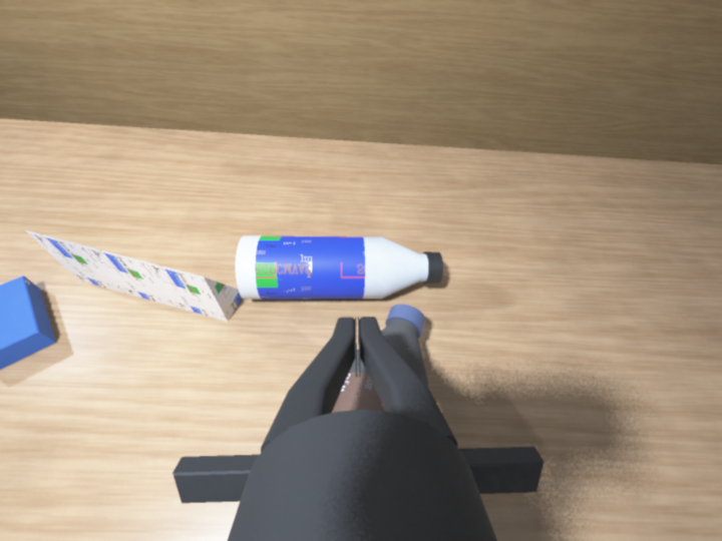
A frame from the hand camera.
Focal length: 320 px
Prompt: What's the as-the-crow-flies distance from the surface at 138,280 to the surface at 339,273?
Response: 16.5 centimetres

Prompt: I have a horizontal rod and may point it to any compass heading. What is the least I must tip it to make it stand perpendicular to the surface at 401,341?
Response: 63 degrees

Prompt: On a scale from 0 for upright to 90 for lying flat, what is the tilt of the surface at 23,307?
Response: 90 degrees

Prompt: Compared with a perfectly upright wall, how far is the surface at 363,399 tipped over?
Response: 72 degrees

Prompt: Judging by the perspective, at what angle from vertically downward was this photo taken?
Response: 38 degrees

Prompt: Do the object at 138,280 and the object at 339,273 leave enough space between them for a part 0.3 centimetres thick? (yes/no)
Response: yes

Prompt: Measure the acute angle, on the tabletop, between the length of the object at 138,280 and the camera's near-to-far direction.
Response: 80 degrees

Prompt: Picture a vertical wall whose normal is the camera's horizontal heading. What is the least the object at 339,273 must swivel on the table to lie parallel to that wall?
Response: 3 degrees

